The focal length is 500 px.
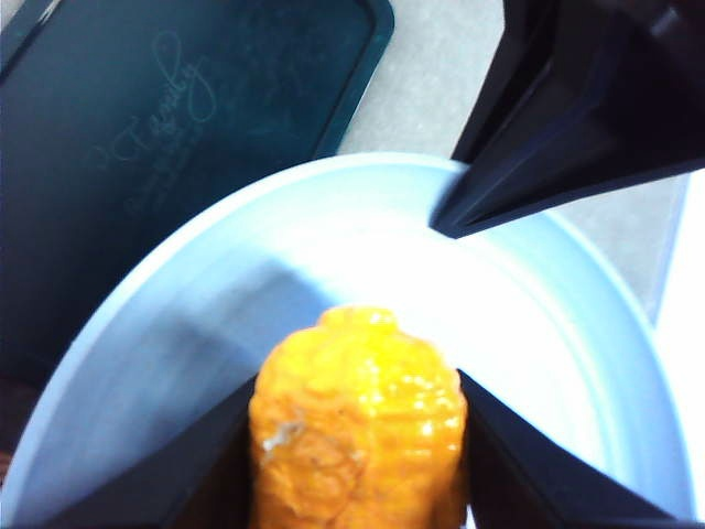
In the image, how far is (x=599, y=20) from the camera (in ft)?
0.281

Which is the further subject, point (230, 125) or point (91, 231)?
point (230, 125)

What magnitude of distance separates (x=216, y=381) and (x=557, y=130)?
4.03 inches

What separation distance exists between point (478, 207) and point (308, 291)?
2.04 inches

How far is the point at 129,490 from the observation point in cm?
7.4

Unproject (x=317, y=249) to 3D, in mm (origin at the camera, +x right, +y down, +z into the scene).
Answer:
(-12, -4, 139)

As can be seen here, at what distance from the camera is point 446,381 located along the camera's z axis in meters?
0.093

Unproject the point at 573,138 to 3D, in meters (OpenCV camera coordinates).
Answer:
(0.046, -0.027, 0.108)

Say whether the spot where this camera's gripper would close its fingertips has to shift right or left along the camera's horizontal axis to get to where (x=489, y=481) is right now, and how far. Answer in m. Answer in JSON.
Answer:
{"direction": "right", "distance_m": 0.023}

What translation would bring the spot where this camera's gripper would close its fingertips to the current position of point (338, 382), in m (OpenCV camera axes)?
(-0.005, -0.009, -0.036)

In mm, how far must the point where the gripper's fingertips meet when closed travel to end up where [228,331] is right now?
39

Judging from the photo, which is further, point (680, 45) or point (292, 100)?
point (292, 100)

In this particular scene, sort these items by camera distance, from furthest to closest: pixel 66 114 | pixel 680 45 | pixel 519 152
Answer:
pixel 66 114 → pixel 519 152 → pixel 680 45

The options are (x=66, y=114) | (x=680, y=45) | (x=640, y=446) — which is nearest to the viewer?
(x=680, y=45)

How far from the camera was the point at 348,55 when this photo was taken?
0.959ft

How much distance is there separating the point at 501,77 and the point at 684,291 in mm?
288

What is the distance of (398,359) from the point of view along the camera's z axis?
0.303 ft

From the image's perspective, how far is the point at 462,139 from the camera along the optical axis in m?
0.139

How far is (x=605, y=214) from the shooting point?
329 mm

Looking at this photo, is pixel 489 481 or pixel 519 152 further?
pixel 519 152

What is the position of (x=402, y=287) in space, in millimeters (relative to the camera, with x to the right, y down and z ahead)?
(13, 7, 151)

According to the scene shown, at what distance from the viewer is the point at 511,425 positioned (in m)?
0.092

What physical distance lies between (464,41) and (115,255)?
244 mm

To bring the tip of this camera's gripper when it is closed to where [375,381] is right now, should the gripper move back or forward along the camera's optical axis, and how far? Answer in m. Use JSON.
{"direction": "back", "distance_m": 0.035}

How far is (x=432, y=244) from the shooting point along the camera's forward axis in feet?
0.491

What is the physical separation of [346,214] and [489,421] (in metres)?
0.066

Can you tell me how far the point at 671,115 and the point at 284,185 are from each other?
8.0 centimetres
